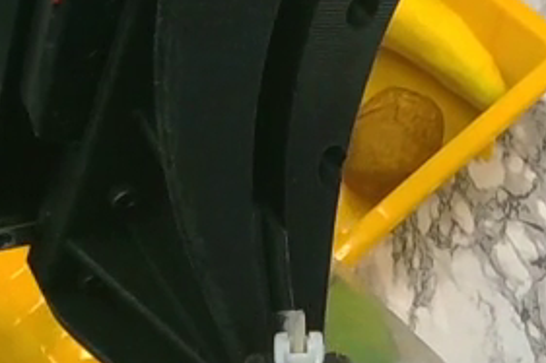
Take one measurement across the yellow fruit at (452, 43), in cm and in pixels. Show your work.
True span ≈ 3.1 cm
Edges: (432, 73), (465, 25)
Span in the image = √((465 - 432)² + (73 - 25)²) = 58 px
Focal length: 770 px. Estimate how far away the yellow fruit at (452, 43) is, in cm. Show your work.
Depth = focal length · true span / span in the image = 770 · 3.1 / 58 = 41.2 cm
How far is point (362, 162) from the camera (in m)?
0.419
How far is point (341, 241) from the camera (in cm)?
38.4
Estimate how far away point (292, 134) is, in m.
0.148
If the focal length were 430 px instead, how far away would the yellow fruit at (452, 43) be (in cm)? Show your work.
Depth = focal length · true span / span in the image = 430 · 3.1 / 58 = 23.0 cm
